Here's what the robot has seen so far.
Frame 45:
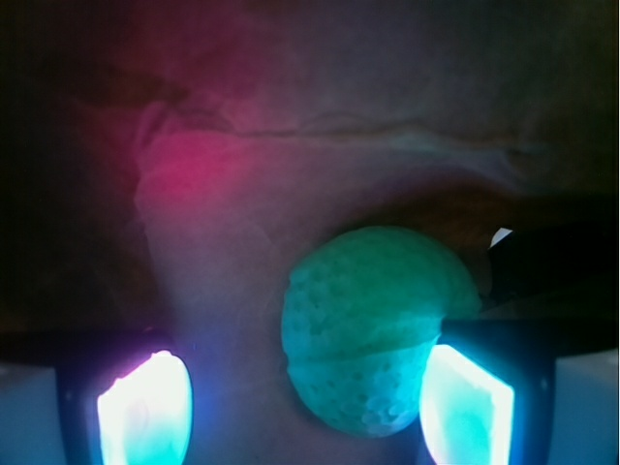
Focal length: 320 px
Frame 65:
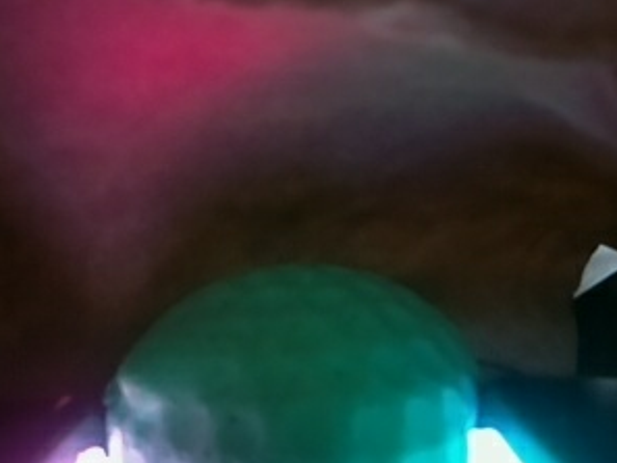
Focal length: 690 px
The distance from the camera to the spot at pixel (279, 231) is 8.2 centimetres.
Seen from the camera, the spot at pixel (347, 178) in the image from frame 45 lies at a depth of 9.3 centimetres.
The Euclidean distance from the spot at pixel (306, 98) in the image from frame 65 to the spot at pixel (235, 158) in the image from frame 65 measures 1.1 centimetres.
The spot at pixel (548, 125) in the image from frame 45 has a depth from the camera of 9.2 centimetres.
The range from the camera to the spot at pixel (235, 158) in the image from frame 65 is 8.0 centimetres.
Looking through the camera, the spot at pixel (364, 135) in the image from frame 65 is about 8.1 centimetres away.
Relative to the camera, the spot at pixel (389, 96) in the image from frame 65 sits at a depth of 8.0 centimetres.
